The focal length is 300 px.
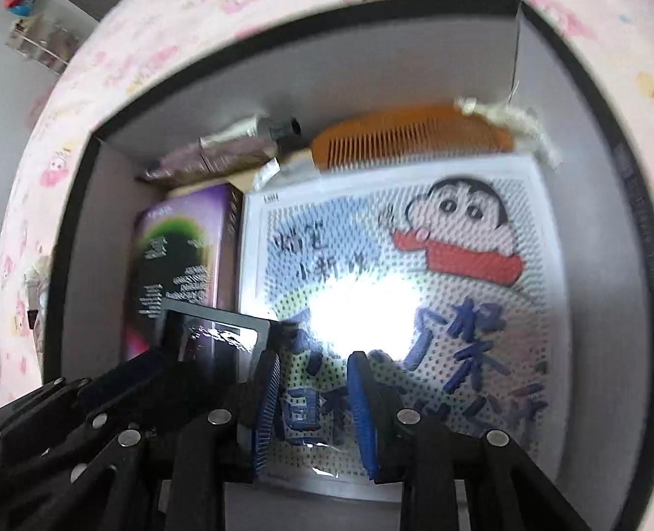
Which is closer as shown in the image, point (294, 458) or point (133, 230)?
point (294, 458)

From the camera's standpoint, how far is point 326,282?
0.156m

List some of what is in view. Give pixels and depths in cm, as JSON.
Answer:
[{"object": "black-rimmed grey cardboard box", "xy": [364, 63], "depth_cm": 14.9}]

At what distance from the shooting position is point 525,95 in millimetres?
118

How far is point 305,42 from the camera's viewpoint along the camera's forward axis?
0.135m

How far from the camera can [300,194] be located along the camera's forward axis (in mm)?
173

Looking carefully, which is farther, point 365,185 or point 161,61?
point 161,61

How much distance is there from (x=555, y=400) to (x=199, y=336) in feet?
0.597

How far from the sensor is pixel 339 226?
0.160 meters

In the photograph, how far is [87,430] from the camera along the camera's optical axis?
61mm

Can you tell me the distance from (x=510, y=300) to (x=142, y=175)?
28.2 centimetres

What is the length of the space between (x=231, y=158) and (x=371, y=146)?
9.9 cm

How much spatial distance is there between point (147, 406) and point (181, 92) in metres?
0.183

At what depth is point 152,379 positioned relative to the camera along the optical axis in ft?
0.339

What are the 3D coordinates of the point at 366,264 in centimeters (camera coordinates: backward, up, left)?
(-15.0, 0.1, -2.0)

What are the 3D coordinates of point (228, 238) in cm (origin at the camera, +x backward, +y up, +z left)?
(-18.1, 1.7, 6.1)

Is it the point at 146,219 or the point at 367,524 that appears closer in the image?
the point at 367,524

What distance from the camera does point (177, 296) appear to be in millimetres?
182
